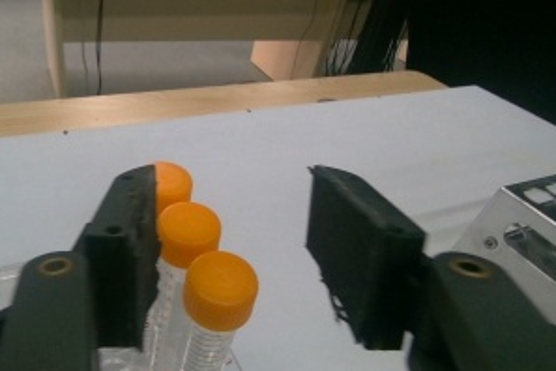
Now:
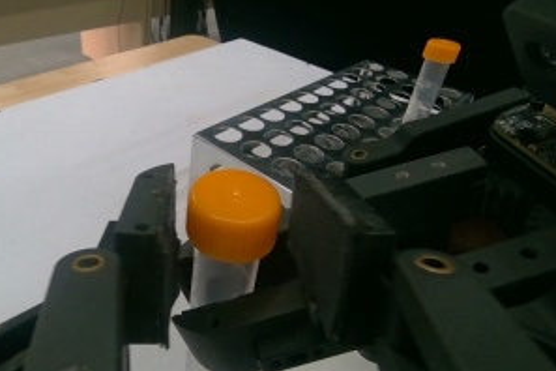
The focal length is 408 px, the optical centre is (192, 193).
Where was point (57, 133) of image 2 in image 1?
[304, 145]
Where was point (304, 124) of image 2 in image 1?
out of view
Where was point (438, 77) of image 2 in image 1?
out of view
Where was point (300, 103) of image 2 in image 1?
out of view
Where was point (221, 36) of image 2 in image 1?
[408, 72]
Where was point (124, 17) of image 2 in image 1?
[308, 35]
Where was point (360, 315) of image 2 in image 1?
on the gripper
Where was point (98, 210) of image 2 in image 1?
hidden
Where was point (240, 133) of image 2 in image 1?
[554, 199]
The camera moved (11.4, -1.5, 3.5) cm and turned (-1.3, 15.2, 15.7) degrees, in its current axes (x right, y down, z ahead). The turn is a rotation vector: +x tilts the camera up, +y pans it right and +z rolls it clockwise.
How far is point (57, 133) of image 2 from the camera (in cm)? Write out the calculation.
Same point in image 1: (304, 145)
Lens distortion: small
With the camera's turn undone = (304, 145) rotated by (1.3, -15.2, -15.7) degrees = (177, 124)
Shift in x = 177 - 57 = 120 px
Pixels from centre = 177 - 192 = -15 px
Depth = (focal length * move right - pixels from centre * move ahead) / shift = (408 * 11.4 - (-15) * 3.5) / 120 = (4651.2 - (-52.5)) / 120 = 4703.7 / 120 = 39.2 cm
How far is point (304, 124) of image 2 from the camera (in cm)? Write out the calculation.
Same point in image 1: out of view, so can't triangulate
Depth ~ 28.4 cm
